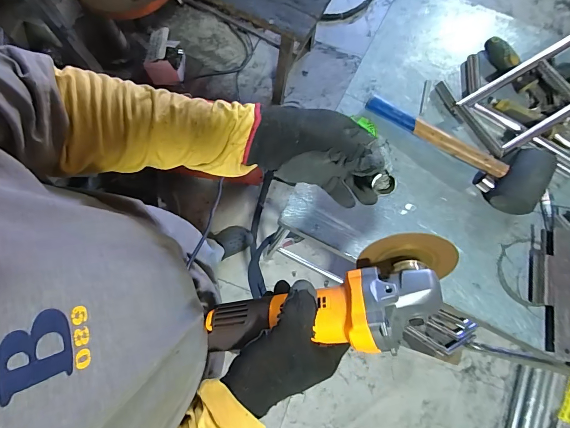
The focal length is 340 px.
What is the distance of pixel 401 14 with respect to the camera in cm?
68.2

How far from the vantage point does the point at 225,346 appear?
38.3 cm

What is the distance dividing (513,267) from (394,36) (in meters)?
0.471

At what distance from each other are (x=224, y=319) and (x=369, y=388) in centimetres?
117.3

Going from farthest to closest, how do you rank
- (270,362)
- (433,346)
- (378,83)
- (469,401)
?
1. (469,401)
2. (433,346)
3. (378,83)
4. (270,362)

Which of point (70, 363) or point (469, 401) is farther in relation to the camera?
point (469, 401)

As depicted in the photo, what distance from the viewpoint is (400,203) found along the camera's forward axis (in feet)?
1.968

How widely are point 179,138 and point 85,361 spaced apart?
9.21 inches

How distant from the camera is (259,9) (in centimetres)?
120.7

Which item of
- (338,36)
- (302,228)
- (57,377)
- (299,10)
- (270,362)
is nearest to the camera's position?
(57,377)

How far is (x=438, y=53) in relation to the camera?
2.182 feet

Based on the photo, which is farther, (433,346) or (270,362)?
(433,346)

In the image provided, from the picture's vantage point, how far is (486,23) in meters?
0.680

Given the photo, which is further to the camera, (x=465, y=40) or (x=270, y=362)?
(x=465, y=40)

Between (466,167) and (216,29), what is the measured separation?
1.495 meters

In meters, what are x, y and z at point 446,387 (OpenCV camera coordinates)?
(0.630, 0.686, 1.385)

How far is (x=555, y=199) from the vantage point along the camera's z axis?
0.607 meters

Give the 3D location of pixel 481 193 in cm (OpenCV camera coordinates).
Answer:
(33.6, -3.5, 60.9)

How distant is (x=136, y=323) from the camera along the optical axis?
25.4cm

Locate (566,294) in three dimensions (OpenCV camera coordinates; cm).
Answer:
(43.4, 12.6, 56.0)

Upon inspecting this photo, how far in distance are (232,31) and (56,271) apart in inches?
67.31

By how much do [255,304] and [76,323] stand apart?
0.212 meters

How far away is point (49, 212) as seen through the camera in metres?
0.218
